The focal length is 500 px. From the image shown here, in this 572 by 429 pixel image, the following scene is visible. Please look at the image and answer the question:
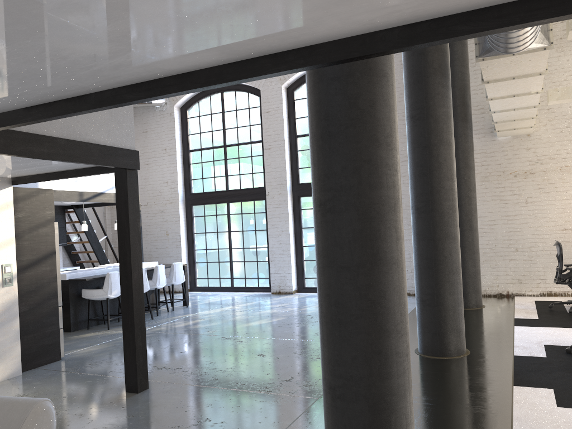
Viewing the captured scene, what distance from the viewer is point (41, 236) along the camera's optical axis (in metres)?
6.15

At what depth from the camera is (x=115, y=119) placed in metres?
4.76

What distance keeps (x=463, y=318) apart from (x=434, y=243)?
3.04 ft

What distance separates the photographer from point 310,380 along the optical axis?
4.95 metres

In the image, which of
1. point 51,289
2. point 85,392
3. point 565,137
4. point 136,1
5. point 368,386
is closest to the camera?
point 136,1

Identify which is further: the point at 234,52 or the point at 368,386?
the point at 368,386

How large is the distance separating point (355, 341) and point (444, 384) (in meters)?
2.36

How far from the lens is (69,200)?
8891 millimetres

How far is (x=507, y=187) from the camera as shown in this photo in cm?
932

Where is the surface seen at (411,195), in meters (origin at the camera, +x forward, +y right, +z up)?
(5.75, 1.46, 0.31)

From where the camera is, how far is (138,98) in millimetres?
2384

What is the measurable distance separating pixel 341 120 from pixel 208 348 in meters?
4.60

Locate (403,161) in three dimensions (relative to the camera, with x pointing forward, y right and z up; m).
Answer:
(10.13, 2.40, 1.24)

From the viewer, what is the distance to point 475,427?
3656 mm

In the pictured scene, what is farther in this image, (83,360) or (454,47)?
(454,47)

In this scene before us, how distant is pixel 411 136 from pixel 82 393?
14.6 ft

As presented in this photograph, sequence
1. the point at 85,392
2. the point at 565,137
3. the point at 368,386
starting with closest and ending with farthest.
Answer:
the point at 368,386 < the point at 85,392 < the point at 565,137

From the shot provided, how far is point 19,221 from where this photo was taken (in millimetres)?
5894

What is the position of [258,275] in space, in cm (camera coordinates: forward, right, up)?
(1195, -67, -128)

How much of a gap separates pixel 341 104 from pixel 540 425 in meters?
2.78

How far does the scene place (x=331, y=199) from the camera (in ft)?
9.08

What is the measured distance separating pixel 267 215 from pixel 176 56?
9421 millimetres

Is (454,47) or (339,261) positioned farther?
(454,47)
